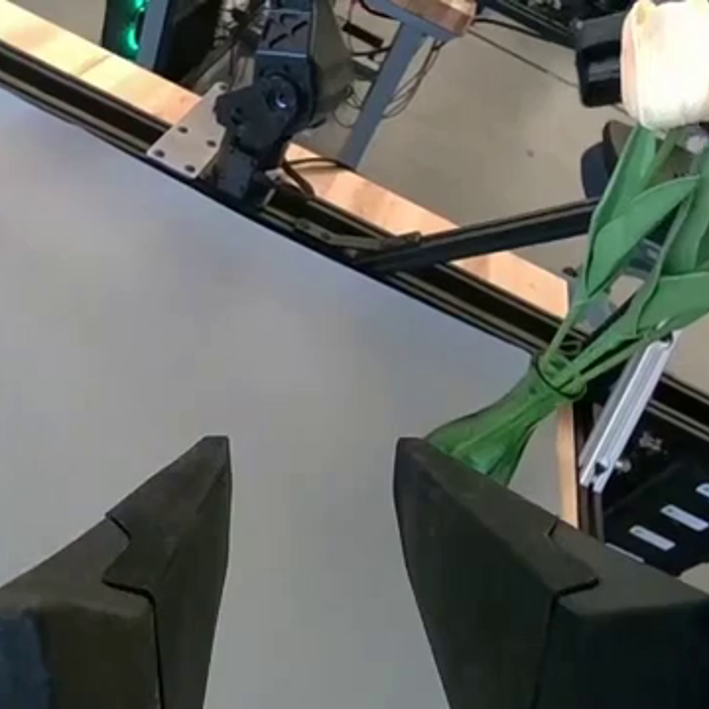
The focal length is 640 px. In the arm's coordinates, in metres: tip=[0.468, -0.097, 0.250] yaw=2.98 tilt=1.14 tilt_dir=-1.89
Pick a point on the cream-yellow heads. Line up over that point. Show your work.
Cream-yellow heads: at (670, 58)
Spot straight below the gripper: below the image
Gap right in the image ≈ 0.130 m
Gap up in the image ≈ 0.175 m
Image right, in the arm's axes = (cos(yaw), sin(yaw)) = (cos(2.98), sin(2.98)) = (-0.987, 0.161)
Image up, in the arm's axes = (-sin(yaw), cos(yaw)) = (-0.161, -0.987)
Move = gap right × image right + gap up × image up = 0.130 × (-0.987, 0.161) + 0.175 × (-0.161, -0.987) = (-0.156, -0.152) m
Target = tip + move = (0.468, -0.097) + (-0.156, -0.152) = (0.312, -0.249) m
Length of the move = √((-0.156)² + (-0.152)²) = 0.218 m
Lined up before the move (within 0.02 m)? 0.218 ≥ 0.02, so no
